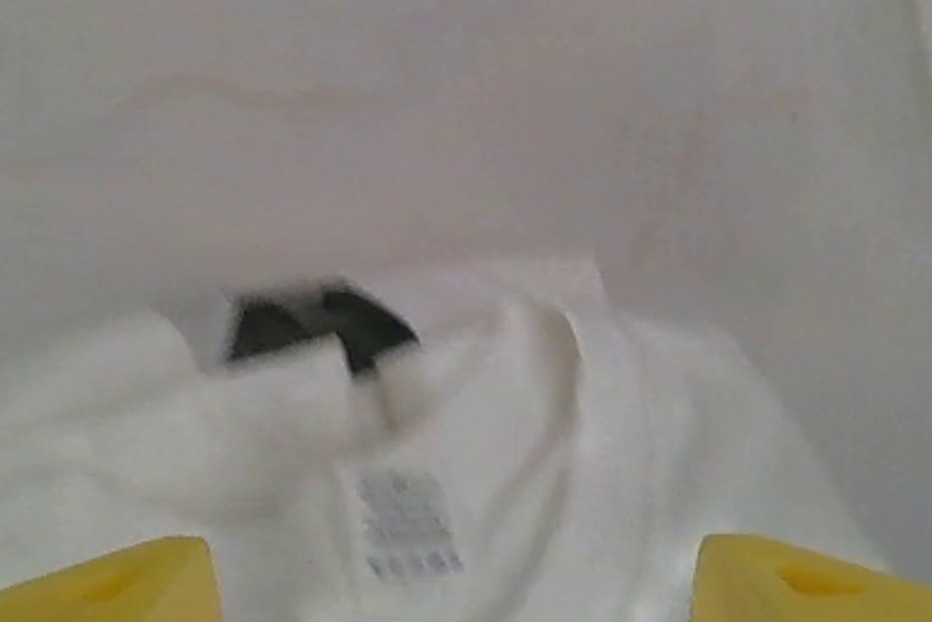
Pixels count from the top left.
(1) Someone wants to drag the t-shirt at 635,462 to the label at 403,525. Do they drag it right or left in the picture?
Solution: left
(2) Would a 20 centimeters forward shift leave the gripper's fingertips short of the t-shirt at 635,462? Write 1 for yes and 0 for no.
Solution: 0
